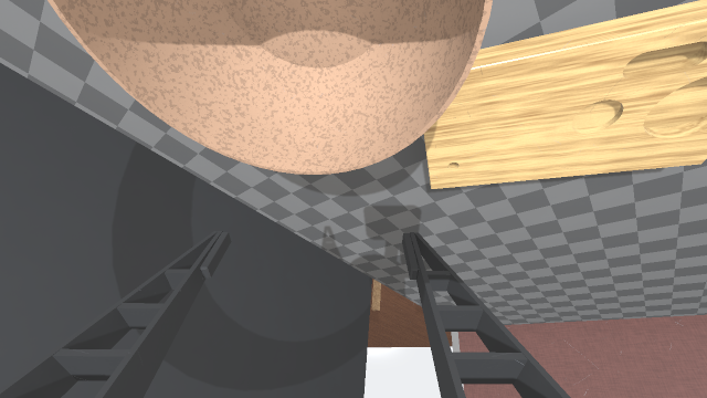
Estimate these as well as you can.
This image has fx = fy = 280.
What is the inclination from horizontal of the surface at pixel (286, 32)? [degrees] approx. 0 deg
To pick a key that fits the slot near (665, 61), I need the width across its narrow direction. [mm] approx. 13 mm
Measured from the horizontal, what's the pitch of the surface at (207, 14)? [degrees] approx. 53 deg
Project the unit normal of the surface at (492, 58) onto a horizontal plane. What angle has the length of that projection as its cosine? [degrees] approx. 1 deg
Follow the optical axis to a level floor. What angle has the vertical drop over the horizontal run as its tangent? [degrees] approx. 36 deg
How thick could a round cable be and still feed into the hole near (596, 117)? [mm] approx. 22 mm
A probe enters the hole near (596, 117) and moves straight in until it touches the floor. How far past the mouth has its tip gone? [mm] approx. 3 mm
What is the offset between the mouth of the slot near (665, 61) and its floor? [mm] approx. 6 mm
